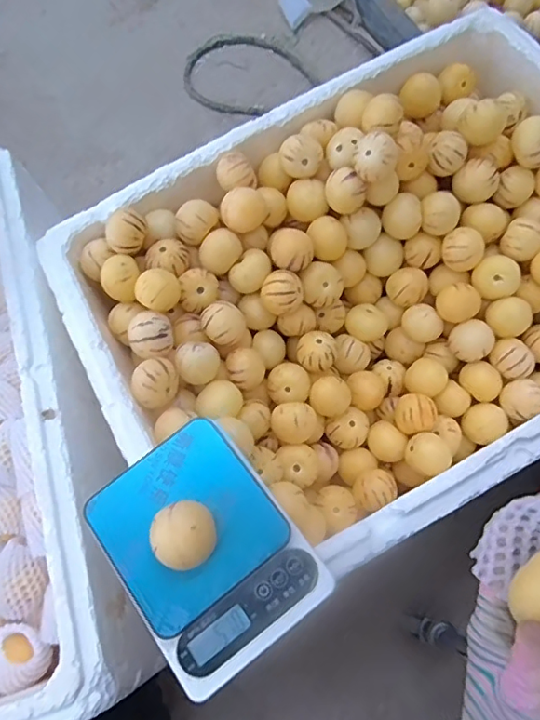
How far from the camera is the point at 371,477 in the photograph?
1.762 feet

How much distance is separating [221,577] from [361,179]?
15.69 inches

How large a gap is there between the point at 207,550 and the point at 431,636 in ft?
1.290

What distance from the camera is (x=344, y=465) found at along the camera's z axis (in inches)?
22.96

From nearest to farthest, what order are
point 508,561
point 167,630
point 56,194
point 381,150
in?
point 508,561 < point 167,630 < point 381,150 < point 56,194

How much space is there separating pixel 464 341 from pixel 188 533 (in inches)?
15.00

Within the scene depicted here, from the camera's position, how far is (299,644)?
2.281ft

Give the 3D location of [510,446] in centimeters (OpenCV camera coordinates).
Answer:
(20.0, 7.2, 44.1)

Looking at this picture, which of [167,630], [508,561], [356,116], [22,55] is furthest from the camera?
[22,55]

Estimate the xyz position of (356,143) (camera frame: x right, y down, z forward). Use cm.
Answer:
(9.0, -22.6, 55.3)

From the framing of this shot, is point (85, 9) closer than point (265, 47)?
No

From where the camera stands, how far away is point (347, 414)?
22.97 inches

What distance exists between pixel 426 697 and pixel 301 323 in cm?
49.4

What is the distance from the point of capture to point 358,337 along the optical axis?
0.618 m

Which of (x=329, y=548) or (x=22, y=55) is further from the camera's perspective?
(x=22, y=55)

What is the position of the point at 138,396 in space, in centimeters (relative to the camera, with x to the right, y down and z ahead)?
(-12.4, 3.5, 50.0)

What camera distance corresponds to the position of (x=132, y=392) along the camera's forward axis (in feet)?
1.644

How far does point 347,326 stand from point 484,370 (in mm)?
161

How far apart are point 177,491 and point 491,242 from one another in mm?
445

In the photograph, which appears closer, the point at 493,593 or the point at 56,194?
the point at 493,593

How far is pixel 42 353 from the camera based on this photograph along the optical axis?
51.6 cm

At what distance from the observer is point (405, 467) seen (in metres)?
0.592

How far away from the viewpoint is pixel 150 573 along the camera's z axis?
1.306ft
